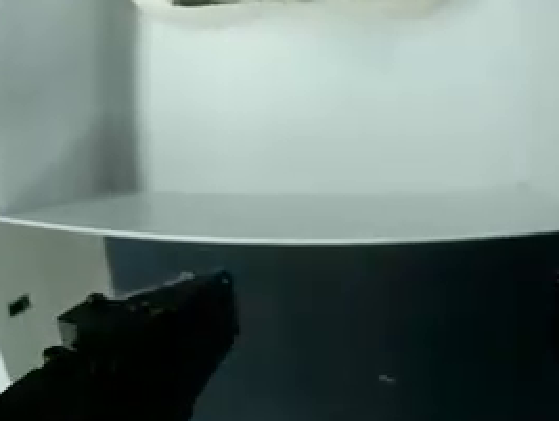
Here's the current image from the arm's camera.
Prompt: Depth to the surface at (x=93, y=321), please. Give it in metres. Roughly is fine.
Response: 0.08 metres.

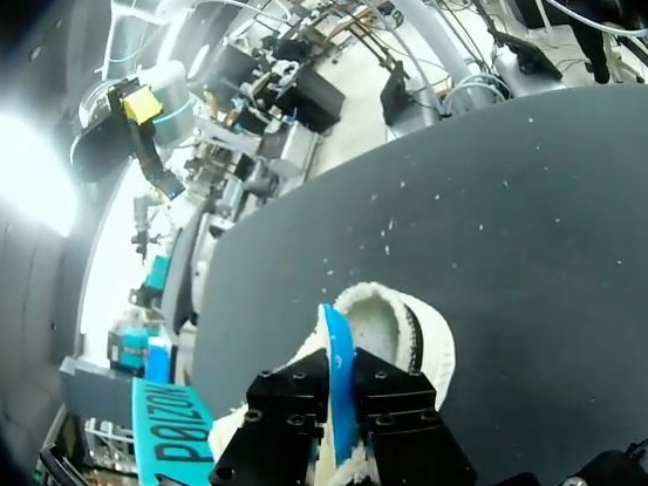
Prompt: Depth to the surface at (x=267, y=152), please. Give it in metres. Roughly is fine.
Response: 1.80 metres.

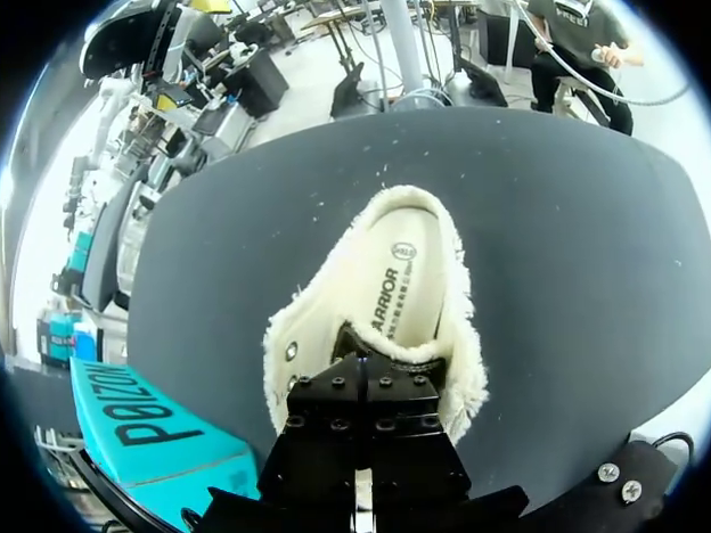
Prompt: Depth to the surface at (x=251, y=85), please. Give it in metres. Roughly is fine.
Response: 1.43 metres.

